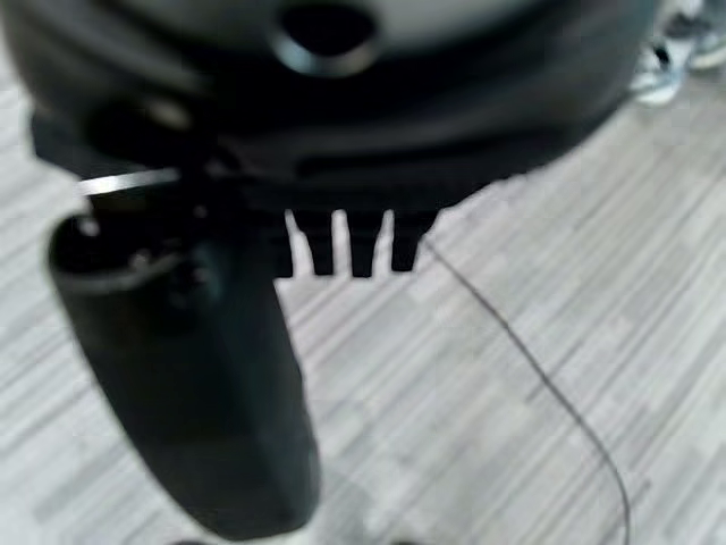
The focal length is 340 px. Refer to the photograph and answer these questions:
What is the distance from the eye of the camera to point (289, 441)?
0.294 feet

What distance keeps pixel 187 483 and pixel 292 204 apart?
0.069 metres

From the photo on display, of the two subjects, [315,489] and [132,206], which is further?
[315,489]

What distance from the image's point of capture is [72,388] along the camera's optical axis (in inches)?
23.63

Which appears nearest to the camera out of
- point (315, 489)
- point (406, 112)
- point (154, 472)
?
point (406, 112)

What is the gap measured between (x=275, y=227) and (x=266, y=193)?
0.049 feet

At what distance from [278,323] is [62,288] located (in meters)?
0.040

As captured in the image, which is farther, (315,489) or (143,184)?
(315,489)

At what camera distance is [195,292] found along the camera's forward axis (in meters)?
0.063

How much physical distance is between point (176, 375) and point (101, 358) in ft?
0.044

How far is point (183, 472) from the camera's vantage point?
7.8 cm

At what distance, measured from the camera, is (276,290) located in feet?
0.274

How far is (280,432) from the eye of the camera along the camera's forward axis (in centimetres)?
8.6

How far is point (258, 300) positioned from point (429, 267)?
0.634m

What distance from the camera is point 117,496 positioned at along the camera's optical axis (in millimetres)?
547

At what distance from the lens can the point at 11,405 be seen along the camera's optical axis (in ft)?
1.978

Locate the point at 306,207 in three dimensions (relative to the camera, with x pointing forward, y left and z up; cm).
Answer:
(7.3, 1.2, 1.6)

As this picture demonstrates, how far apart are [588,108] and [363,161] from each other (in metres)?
0.038

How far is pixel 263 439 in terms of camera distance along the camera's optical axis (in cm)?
8.2

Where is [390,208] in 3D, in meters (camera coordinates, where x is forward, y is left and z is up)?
(0.075, -0.006, 0.017)

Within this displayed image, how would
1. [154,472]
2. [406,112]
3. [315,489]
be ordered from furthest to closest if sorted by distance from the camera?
1. [315,489]
2. [154,472]
3. [406,112]

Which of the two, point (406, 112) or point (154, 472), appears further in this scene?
point (154, 472)

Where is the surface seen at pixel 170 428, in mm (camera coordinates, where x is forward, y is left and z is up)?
(73, 40, -31)
